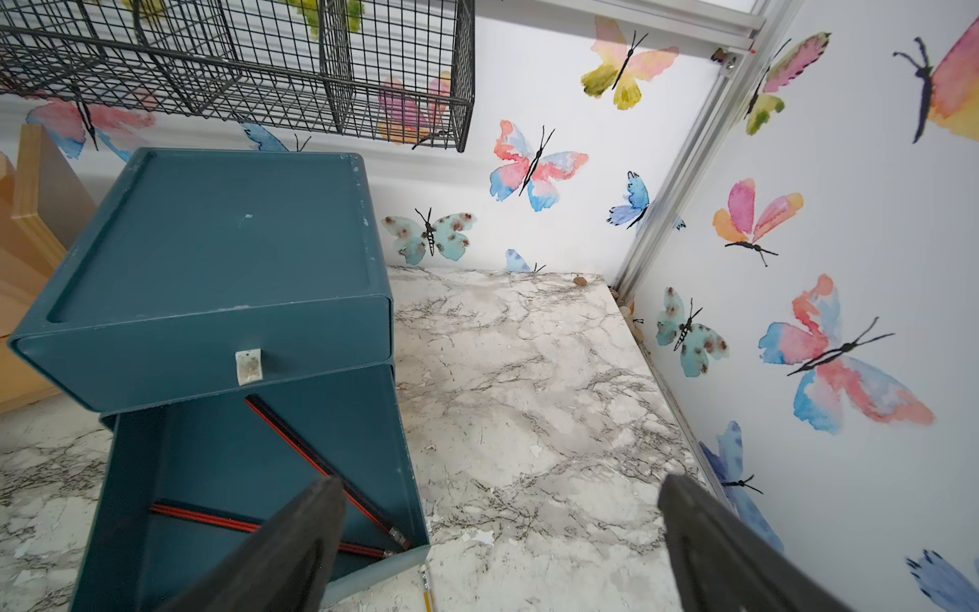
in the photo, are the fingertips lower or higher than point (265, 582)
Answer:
In the photo, the fingertips appear higher than point (265, 582).
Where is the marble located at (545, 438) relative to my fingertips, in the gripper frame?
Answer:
Using the gripper's own axes, the move from the fingertips to the marble located at (545, 438) is 0.06m to the right, 0.24m down and 0.25m forward.
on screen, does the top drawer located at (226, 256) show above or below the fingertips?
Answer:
In the 2D image, the top drawer located at (226, 256) is above the fingertips.
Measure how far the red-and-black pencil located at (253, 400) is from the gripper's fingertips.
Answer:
The gap between the jaw tips and the red-and-black pencil located at (253, 400) is about 0.30m.
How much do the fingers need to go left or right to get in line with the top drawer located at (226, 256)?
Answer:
The lateral offset of the top drawer located at (226, 256) from the gripper fingertips is 0.18m to the left.
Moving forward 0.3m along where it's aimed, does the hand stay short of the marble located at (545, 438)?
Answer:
Nope
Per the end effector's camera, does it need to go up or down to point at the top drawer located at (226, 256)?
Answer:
In the wrist camera image, pointing straight at the top drawer located at (226, 256) requires the gripper to move up.
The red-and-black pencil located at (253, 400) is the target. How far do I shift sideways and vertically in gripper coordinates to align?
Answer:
To center the red-and-black pencil located at (253, 400) on the tool axis, the gripper moves 0.22m to the left and 0.12m down.
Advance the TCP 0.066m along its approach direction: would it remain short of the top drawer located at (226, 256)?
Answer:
Yep
